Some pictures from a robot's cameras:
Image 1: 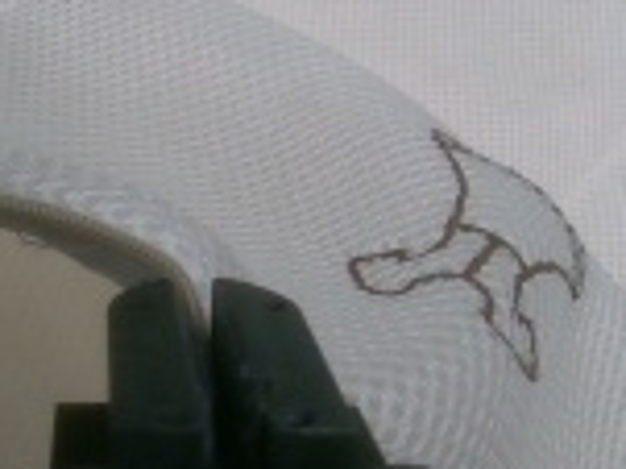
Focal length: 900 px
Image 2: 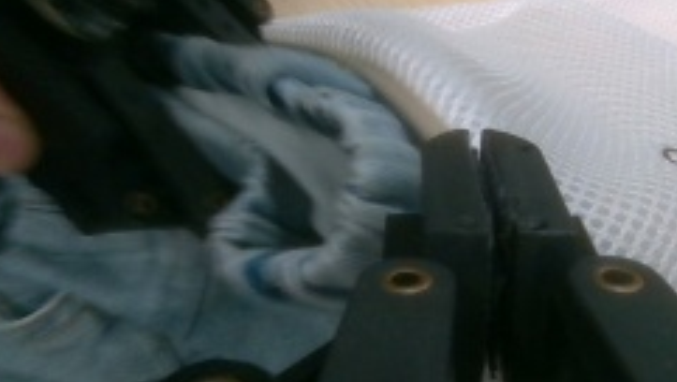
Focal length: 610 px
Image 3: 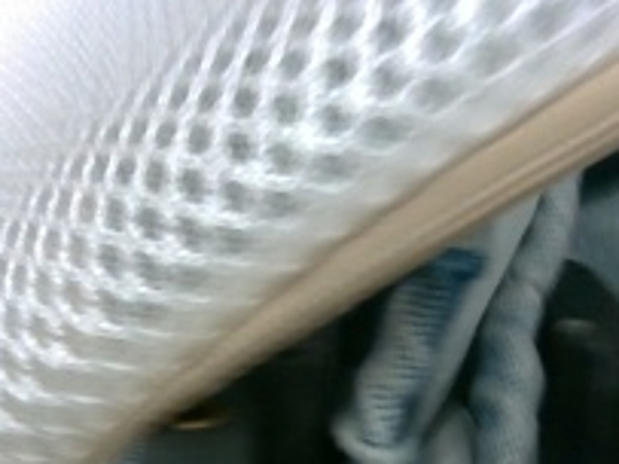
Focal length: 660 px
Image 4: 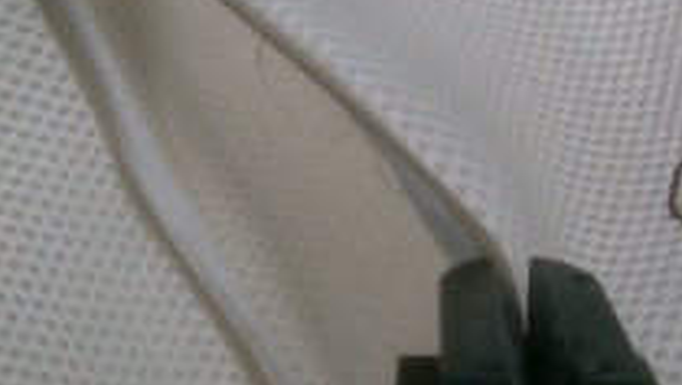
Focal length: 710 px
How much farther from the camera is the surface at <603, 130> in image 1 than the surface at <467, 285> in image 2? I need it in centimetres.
28.9 centimetres
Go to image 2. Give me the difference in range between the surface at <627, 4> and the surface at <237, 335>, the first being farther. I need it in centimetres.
11.7 centimetres
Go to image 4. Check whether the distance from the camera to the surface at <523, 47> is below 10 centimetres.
no
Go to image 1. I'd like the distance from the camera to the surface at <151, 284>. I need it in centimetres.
11.2 centimetres
